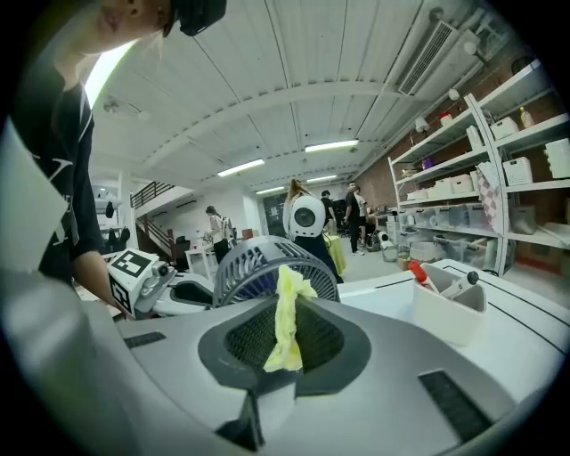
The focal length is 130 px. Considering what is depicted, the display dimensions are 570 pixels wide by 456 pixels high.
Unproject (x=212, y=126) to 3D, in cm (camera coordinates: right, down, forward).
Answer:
(-120.3, -165.8, 168.8)

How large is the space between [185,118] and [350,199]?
11.878 feet

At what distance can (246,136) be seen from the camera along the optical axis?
242.3 centimetres

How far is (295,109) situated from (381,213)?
360.0 centimetres

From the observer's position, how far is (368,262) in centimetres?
235.9

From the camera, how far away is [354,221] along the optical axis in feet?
9.846

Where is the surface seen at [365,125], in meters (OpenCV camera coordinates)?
(1.730, -2.301, 2.290)

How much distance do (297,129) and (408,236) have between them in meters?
3.090

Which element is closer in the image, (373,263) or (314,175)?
(373,263)

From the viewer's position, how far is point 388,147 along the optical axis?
275.6cm

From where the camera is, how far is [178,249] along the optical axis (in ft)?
9.138

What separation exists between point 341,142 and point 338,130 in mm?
433

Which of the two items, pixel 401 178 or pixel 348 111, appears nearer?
pixel 348 111

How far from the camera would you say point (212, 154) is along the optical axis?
270.6cm

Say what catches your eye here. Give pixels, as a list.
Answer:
- cloth (287, 321)

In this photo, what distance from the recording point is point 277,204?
5487 millimetres

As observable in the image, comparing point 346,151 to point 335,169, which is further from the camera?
point 335,169

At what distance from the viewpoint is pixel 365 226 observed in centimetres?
323.3
